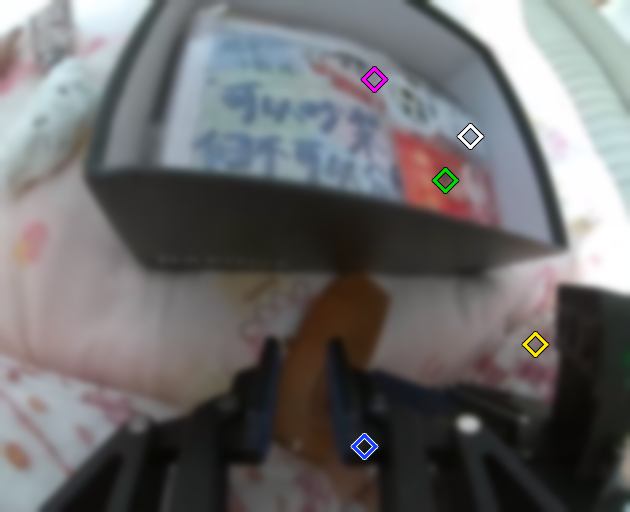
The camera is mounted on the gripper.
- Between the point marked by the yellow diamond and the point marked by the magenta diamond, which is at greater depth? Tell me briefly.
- Looks like the point marked by the yellow diamond.
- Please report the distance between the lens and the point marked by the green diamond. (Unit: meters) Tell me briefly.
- About 0.186 meters.
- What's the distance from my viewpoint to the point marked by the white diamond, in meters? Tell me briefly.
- 0.214 meters or so.
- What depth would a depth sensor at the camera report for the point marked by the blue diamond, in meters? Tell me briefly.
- 0.064 meters from the camera.
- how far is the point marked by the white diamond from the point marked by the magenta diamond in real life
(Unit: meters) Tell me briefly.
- Roughly 0.103 meters in a straight line.
